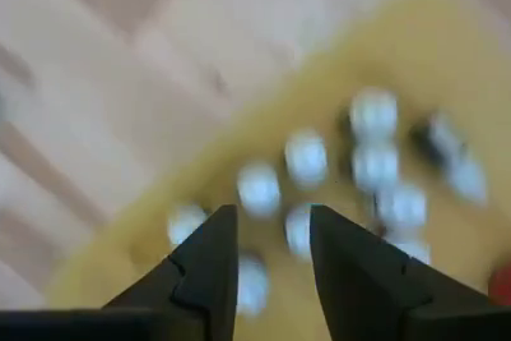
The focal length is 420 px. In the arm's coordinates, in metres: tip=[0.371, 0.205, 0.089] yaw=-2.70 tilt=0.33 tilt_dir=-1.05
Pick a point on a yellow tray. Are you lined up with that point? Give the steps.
Yellow tray: pixel (421, 51)
Spot straight below the gripper: (264, 189)
Error right in the picture ~ 0.082 m
Error up in the picture ~ 0.065 m
Picture right, in the arm's axes = (cos(yaw), sin(yaw)) = (cos(-2.70), sin(-2.70)) = (-0.904, -0.427)
Picture up, in the arm's axes = (-sin(yaw), cos(yaw)) = (0.427, -0.904)
Move = error right * picture right + error up * picture up = 0.082 * (-0.904, -0.427) + 0.065 * (0.427, -0.904) = (-0.046, -0.094) m
Goal = tip + move = (0.371, 0.205) + (-0.046, -0.094) = (0.325, 0.111) m
Distance to move = sqrt((-0.046)**2 + (-0.094)**2) = 0.105 m
Lined up (within 0.02 m)? 0.105 >= 0.02, so no
